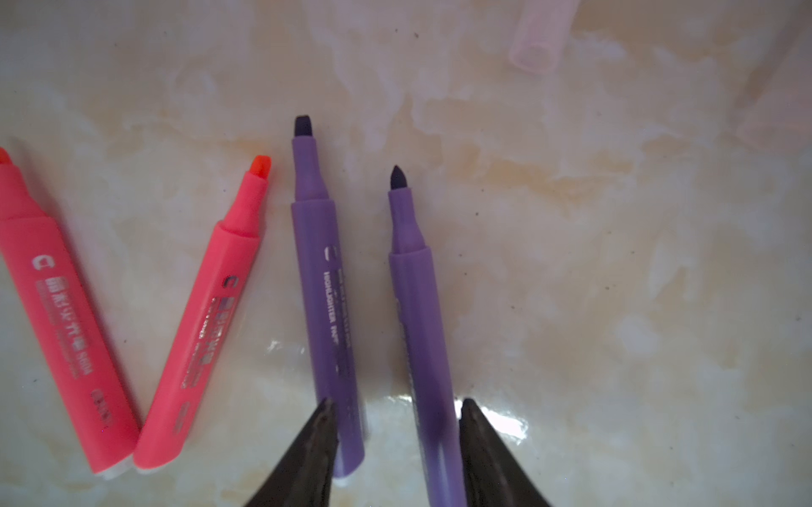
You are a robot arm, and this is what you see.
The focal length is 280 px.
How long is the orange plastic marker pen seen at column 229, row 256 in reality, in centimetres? It's 12 cm long.
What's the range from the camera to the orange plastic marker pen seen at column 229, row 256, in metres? Around 0.10 m.
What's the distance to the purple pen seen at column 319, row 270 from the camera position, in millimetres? About 96 mm.
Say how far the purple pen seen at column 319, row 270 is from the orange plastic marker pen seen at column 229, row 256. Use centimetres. Roughly 3 cm in a straight line.
